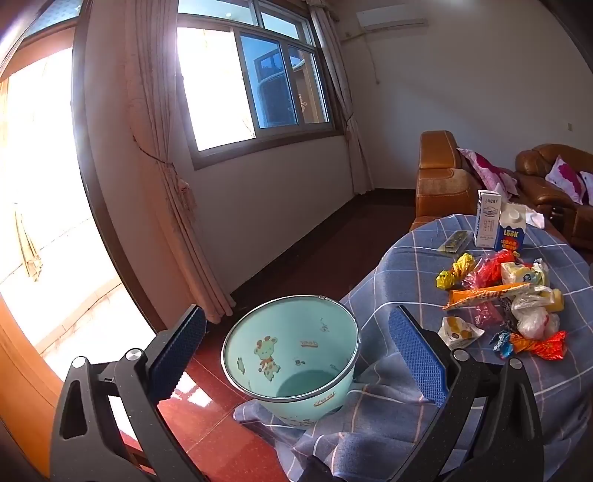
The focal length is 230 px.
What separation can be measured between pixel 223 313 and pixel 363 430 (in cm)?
102.9

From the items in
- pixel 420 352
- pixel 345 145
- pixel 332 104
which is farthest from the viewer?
pixel 345 145

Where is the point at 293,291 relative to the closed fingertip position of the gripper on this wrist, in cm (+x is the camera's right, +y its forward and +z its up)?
(-2.2, 132.1, -27.0)

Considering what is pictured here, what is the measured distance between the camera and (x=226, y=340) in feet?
1.15

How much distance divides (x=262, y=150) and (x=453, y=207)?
4.045ft

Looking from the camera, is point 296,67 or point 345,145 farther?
point 345,145

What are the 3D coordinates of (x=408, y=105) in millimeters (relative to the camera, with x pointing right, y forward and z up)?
(1264, 2008, 1559)

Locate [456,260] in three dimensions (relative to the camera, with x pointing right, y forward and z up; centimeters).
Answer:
(33.7, 39.8, -3.5)

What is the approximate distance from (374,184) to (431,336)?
2859 millimetres

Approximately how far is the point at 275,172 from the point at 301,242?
61.9 centimetres

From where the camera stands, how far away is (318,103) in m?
2.10

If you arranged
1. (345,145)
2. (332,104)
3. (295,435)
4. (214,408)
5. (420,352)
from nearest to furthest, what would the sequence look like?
(420,352)
(295,435)
(214,408)
(332,104)
(345,145)

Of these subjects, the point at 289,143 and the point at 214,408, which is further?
the point at 289,143

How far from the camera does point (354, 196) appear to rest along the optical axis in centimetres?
263.3

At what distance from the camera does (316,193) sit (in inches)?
78.52

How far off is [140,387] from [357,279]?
1.47 m

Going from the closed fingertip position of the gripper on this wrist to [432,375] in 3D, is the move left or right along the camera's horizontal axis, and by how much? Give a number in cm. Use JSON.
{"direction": "right", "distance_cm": 5.1}

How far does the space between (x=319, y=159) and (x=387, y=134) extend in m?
1.04

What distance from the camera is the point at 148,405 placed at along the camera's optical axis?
0.136 feet

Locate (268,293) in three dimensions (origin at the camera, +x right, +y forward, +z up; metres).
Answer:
(-0.190, 1.483, -0.325)

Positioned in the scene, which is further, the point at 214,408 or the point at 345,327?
the point at 214,408

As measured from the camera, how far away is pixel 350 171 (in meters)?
2.52

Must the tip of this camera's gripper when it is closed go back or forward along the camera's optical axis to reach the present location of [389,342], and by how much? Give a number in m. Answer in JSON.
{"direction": "forward", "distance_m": 0.178}

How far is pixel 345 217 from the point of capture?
2390 millimetres

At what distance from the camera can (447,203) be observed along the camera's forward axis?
3.429 feet

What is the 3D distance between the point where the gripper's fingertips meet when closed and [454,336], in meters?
0.23

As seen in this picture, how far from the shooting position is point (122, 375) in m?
0.05
